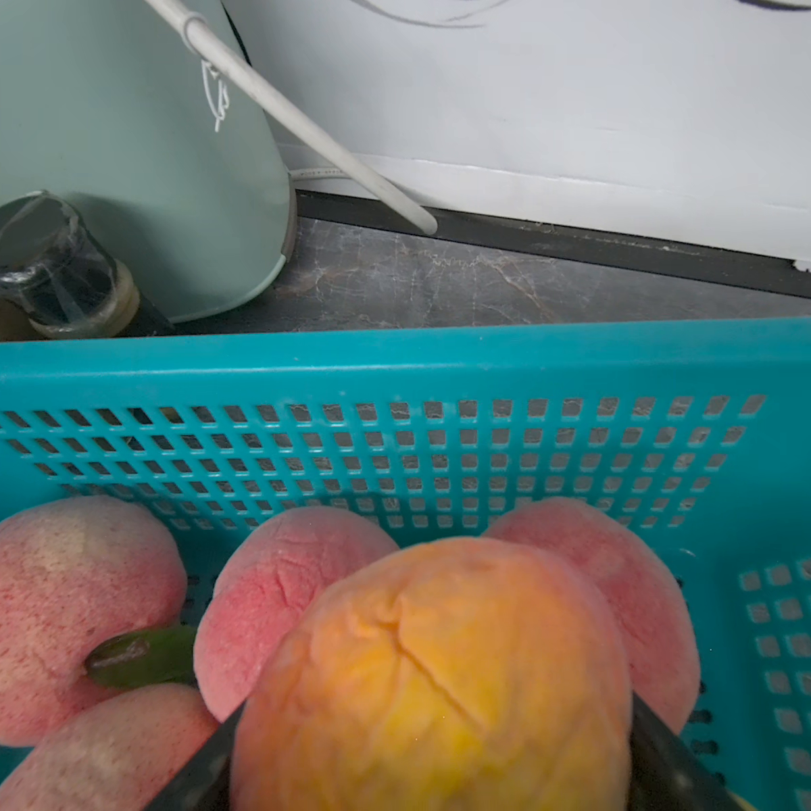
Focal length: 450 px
**If the green leaf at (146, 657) were nudged toward the picture's centre line, which way would it travel, right or left?**
right

**Does moving the peach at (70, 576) to the image centre require decreasing its x-coordinate?**
no

